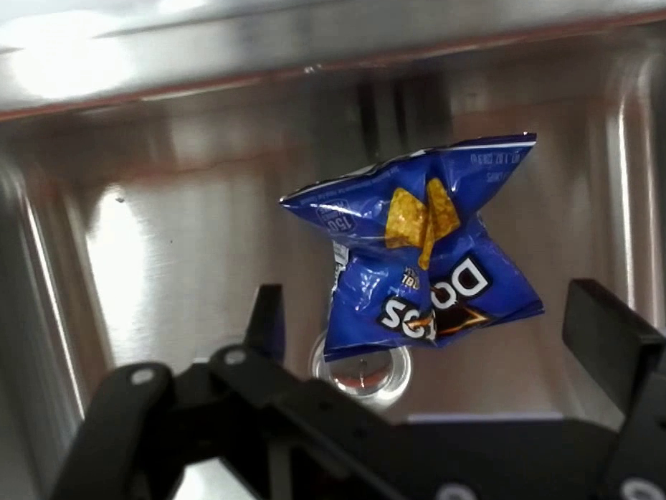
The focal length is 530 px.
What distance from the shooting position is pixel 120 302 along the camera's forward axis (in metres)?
0.33

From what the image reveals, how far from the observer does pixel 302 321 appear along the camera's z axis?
1.105ft

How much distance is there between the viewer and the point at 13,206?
29.3 centimetres

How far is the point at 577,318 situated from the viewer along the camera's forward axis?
6.06 inches

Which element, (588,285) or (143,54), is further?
(143,54)

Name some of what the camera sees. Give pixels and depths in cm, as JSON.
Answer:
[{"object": "blue packet", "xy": [414, 255], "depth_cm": 27.5}, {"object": "drain", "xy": [368, 370], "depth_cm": 34.5}]

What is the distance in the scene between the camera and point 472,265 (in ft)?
1.00

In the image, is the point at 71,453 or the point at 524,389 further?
the point at 524,389

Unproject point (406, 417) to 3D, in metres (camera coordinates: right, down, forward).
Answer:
(0.049, 0.112, 0.354)

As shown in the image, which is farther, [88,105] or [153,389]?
[88,105]

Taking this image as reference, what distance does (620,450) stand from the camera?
0.254 feet

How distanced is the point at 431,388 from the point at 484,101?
18.4 cm

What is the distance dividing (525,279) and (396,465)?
261 mm

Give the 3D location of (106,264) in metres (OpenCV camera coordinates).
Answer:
(-0.140, 0.009, 0.323)

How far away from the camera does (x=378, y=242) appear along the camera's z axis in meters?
0.27

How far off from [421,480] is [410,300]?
0.23 metres

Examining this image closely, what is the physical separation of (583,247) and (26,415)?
347 mm

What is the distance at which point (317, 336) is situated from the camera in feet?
1.11
